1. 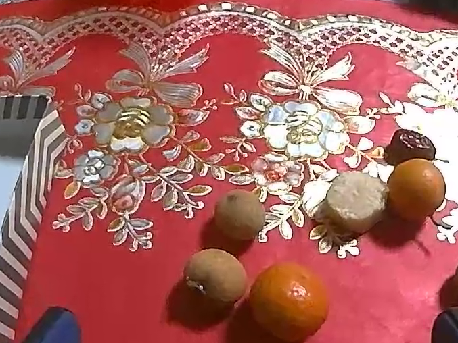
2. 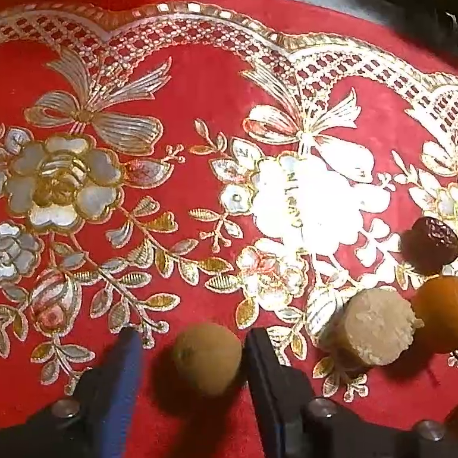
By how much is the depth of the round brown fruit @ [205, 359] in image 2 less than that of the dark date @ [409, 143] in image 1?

12.7 cm

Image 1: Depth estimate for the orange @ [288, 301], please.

approx. 16.7 cm

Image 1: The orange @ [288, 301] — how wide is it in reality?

approx. 3.5 cm

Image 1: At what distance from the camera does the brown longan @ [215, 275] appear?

approx. 17.9 cm

